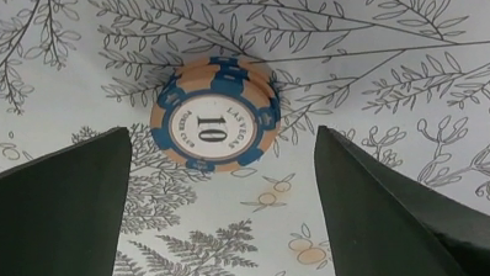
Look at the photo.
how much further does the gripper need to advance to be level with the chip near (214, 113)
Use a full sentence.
Projected onto the approach axis, the distance from the fingertips to the chip near (214, 113) comes to 7 mm.
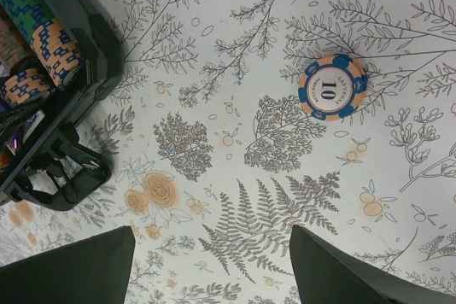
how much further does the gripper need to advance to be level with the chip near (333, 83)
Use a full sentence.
Projected onto the approach axis, the distance from the fingertips to the chip near (333, 83) comes to 106 mm.
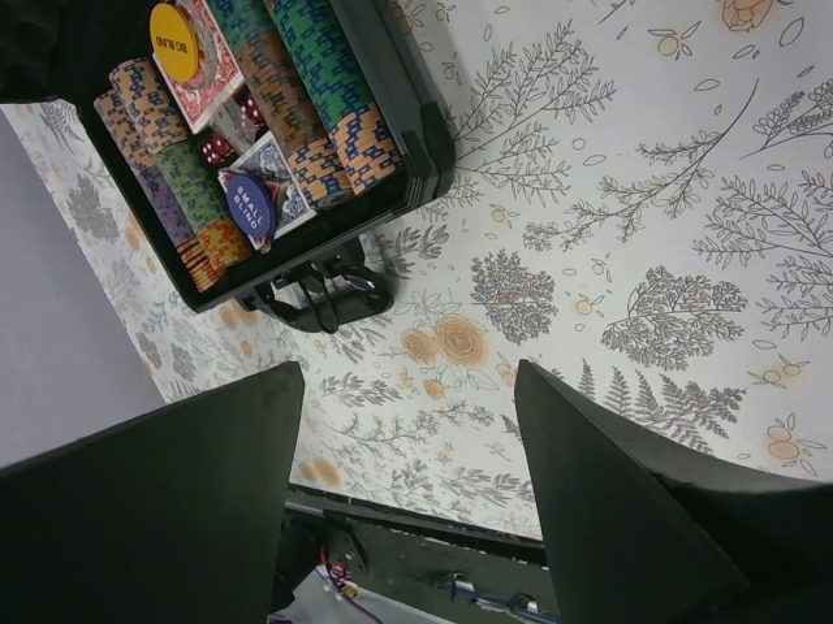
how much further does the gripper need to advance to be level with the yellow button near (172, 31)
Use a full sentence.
Projected onto the approach axis, the distance from the fingertips to the yellow button near (172, 31) comes to 282 mm.
